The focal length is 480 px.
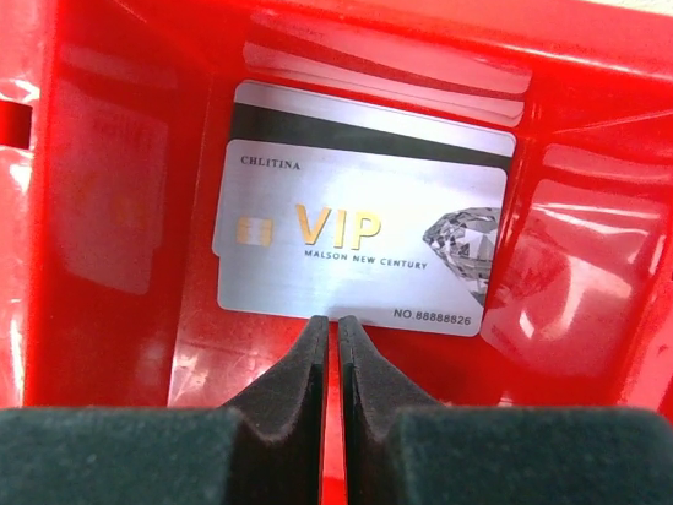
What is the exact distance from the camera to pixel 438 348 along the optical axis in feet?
0.52

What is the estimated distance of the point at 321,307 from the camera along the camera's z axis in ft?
0.51

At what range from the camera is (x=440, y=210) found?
0.488 ft

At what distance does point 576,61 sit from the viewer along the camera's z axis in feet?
0.26

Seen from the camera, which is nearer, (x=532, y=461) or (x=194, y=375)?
(x=532, y=461)

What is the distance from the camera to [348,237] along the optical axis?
0.499ft

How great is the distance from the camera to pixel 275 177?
0.15 m

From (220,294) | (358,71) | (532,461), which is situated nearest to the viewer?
(532,461)

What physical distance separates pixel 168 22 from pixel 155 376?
9.9 cm

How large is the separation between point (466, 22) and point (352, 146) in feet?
0.23

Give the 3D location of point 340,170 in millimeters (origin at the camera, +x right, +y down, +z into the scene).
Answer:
(1, -25, 148)

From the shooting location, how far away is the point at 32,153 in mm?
77

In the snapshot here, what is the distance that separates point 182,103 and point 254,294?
62 mm

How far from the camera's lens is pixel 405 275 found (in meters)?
0.15

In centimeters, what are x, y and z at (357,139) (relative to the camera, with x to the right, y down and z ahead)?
(0.6, -3.4, 14.6)

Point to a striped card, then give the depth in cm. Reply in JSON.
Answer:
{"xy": [365, 131], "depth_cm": 14.6}

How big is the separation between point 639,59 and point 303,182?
93 millimetres
